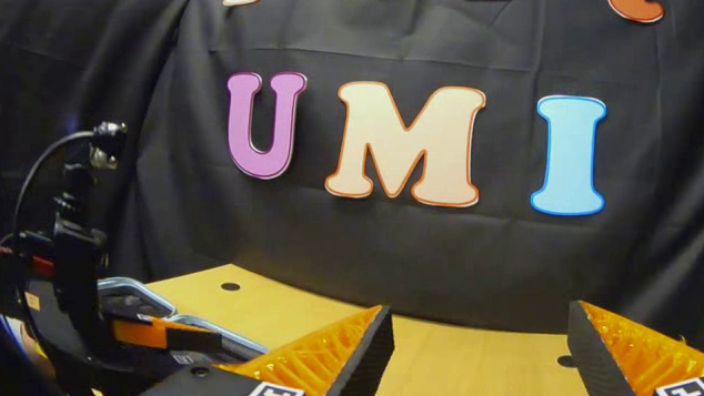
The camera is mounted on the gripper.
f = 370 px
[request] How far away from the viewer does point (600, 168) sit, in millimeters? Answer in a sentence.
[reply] Seen from the camera, point (600, 168) lies at a depth of 673 mm.
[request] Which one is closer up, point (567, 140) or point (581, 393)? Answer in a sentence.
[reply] Looking at point (567, 140) and point (581, 393), what sits nearer the lens is point (581, 393).
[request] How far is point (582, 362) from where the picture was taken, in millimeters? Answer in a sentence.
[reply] The depth of point (582, 362) is 111 mm.
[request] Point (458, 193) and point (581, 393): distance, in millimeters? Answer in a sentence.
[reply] distance from point (458, 193) to point (581, 393) is roughly 583 mm
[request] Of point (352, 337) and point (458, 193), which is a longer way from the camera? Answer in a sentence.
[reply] Between point (352, 337) and point (458, 193), the object deeper in the scene is point (458, 193).
